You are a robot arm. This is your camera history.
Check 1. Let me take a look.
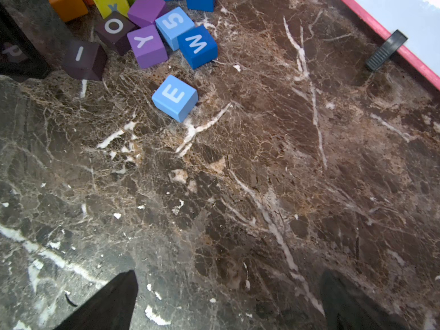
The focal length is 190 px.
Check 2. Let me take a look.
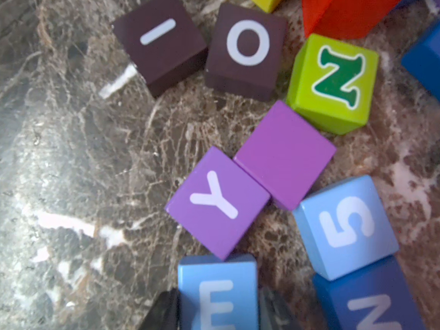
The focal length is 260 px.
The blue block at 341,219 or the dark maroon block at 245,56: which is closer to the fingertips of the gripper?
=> blue block
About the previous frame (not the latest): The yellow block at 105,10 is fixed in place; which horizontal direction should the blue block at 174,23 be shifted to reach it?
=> left
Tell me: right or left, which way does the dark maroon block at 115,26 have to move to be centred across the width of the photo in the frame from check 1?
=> right
